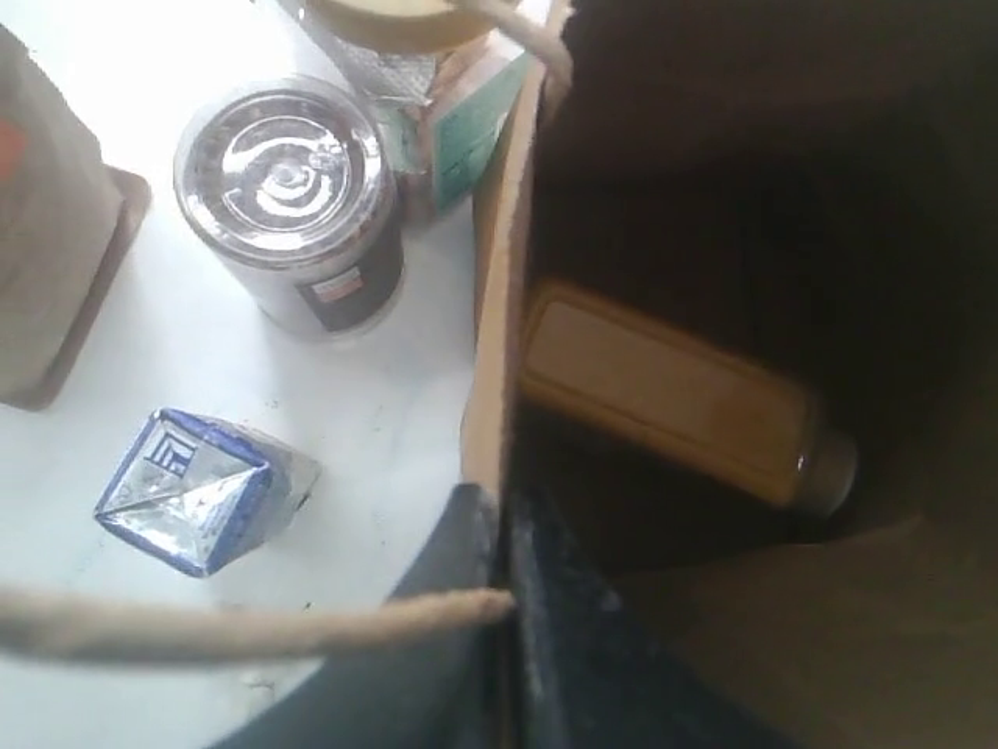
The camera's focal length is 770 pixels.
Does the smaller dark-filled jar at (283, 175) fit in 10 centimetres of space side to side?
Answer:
yes
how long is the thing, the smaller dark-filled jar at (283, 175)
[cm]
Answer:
Estimated 11.1 centimetres.
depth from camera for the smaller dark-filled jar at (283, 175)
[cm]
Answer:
Maybe 27.1 centimetres.
